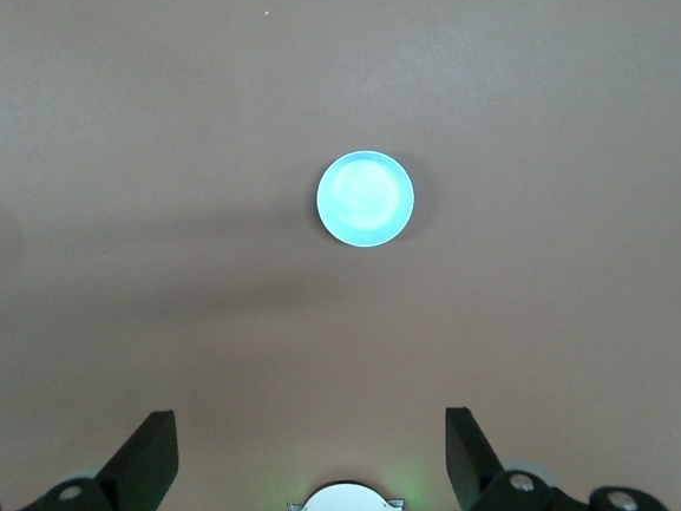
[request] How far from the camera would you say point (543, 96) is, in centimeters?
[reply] about 56.3 cm
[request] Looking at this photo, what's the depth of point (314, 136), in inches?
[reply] about 23.1 in
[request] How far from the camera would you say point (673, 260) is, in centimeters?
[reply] about 61.2 cm
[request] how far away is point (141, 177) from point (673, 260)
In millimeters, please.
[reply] about 726 mm
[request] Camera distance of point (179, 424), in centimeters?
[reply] about 70.9 cm
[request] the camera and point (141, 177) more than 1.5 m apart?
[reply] nope
